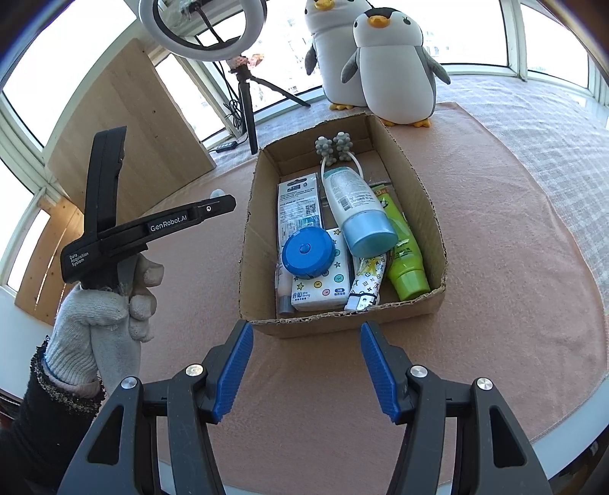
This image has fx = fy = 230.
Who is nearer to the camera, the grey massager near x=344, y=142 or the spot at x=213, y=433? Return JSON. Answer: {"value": "spot at x=213, y=433"}
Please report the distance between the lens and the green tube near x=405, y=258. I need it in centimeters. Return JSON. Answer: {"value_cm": 18.8}
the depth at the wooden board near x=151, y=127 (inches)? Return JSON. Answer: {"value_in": 15.0}
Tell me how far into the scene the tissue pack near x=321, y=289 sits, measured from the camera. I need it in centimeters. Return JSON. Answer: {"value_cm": 20.1}
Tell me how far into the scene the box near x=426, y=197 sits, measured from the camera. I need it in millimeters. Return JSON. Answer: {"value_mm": 172}
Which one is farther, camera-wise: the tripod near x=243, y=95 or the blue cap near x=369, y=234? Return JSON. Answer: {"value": "tripod"}
